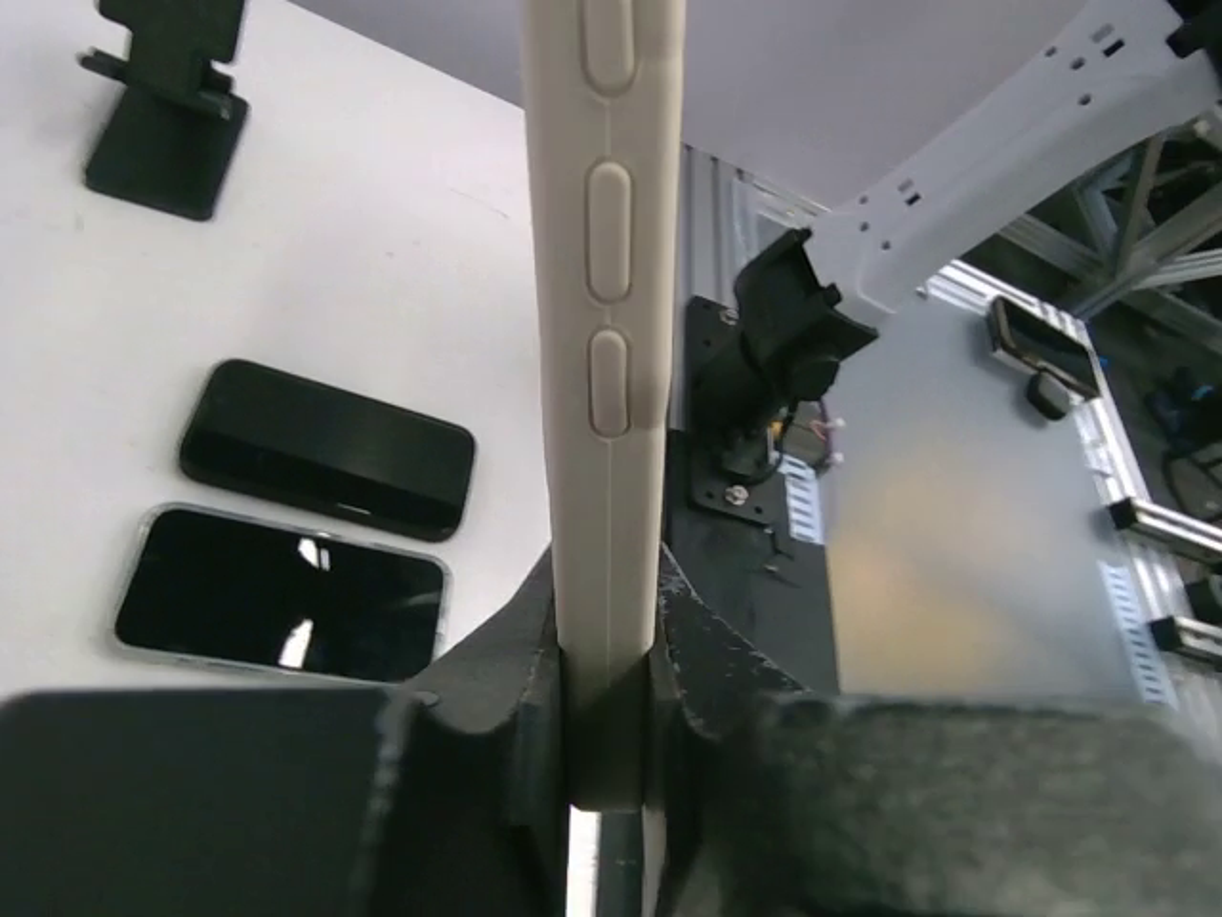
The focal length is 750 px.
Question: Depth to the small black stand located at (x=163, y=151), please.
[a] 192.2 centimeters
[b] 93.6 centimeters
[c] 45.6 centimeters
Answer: c

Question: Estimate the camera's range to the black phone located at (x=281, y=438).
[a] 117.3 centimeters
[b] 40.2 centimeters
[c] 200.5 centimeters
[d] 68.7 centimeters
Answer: b

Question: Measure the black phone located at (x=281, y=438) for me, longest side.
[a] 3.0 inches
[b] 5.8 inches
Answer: b

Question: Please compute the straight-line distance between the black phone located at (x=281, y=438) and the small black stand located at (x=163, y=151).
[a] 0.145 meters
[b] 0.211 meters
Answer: b

